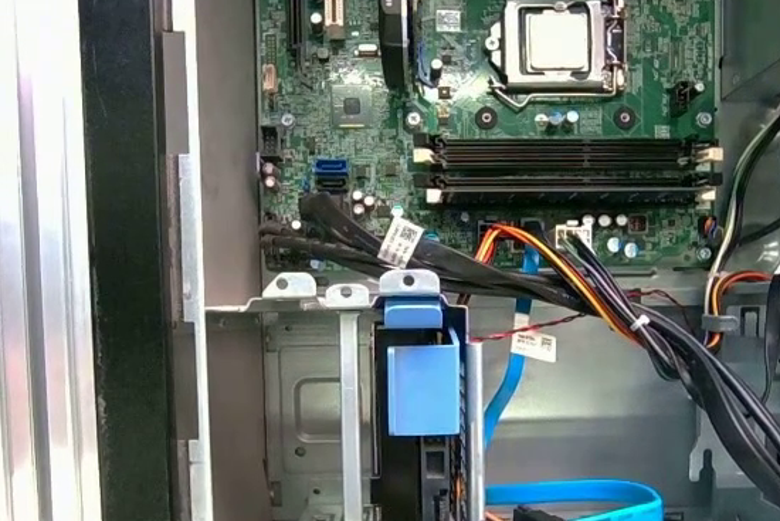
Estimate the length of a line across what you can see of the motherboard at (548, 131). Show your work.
Physical size ≈ 24.1 cm
Opposite edges: (260, 131), (714, 131)
Size in pixels = 714 - 260 = 454 px
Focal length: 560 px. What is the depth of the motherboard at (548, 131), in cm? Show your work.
Depth = focal length × physical size / size in pixels = 560 × 24.1 / 454 = 29.7 cm
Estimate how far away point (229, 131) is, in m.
0.249
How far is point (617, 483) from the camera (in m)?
0.199
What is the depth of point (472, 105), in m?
0.297
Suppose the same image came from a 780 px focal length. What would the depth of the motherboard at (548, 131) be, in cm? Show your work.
Depth = focal length × physical size / size in pixels = 780 × 24.1 / 454 = 41.4 cm
